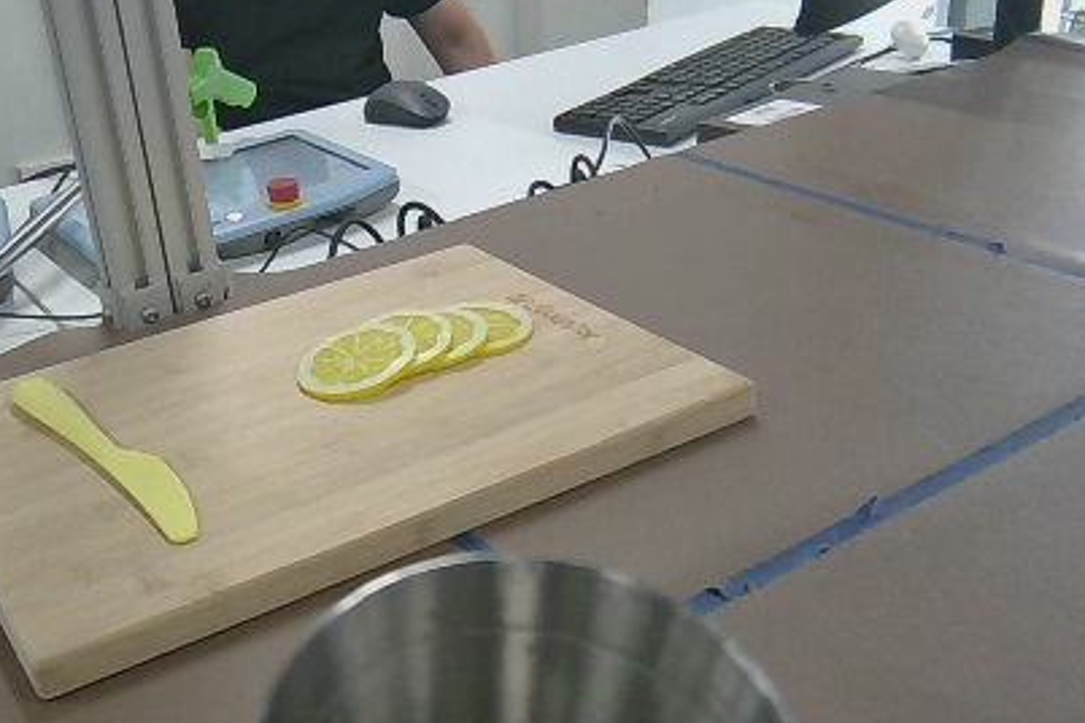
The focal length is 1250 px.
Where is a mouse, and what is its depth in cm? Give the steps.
Location: (406, 103)
Edge pixels: (365, 103), (449, 103)
Size in the image = 449 − 365 = 84 px
Real size ≈ 9.5 cm
Distance from the camera = focal length × real size ÷ size in the image = 1250 × 9.5 ÷ 84 = 141.4 cm
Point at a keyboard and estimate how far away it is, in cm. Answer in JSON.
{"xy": [716, 79], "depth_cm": 139.2}
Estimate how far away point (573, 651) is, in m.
0.148
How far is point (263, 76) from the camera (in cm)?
183.6
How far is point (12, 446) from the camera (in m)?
0.562
